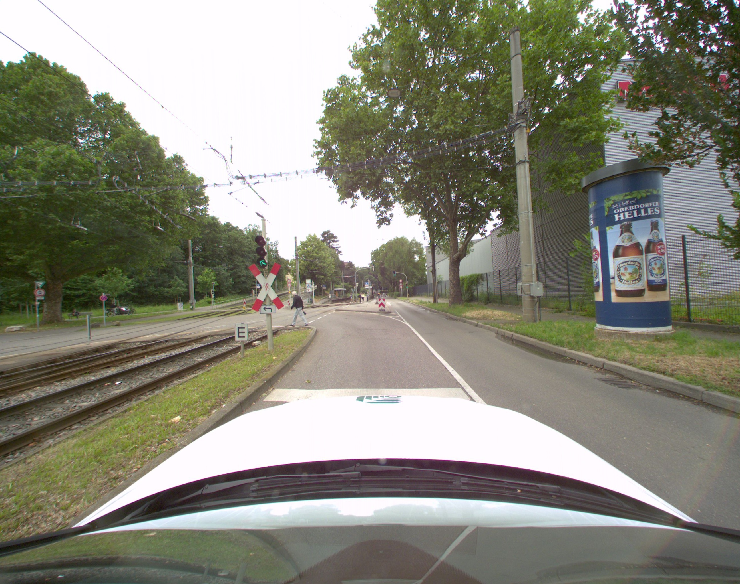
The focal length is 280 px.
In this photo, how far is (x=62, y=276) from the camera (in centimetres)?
2510

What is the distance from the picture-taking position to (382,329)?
465 inches

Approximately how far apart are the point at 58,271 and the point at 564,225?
41239mm

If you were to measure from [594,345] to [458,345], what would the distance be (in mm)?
3138

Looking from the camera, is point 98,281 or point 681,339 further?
point 98,281

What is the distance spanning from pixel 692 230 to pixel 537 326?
18.0ft

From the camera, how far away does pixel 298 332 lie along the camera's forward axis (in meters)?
10.3

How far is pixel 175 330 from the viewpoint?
51.9 ft

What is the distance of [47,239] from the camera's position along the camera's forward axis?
67.6ft

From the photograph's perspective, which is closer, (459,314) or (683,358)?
(683,358)

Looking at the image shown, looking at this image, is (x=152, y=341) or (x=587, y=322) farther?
(x=152, y=341)

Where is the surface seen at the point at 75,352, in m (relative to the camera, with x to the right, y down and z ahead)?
(-10.61, 2.16, 9.79)

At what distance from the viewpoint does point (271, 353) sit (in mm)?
6748

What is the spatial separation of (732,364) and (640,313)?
2263 millimetres

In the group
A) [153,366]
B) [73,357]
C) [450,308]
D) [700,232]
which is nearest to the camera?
[700,232]

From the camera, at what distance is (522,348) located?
7.58m

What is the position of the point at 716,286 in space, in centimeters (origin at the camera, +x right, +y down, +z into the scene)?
(1720, -18, 1394)

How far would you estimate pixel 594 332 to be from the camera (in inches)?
285

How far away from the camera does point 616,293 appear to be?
6.64 meters

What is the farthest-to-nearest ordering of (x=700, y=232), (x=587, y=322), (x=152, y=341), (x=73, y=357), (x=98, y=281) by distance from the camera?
(x=98, y=281), (x=152, y=341), (x=73, y=357), (x=587, y=322), (x=700, y=232)

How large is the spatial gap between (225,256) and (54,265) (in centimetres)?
4000

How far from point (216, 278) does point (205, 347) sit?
5460cm

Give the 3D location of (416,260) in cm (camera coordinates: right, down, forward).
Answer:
(1143, -806, 7633)
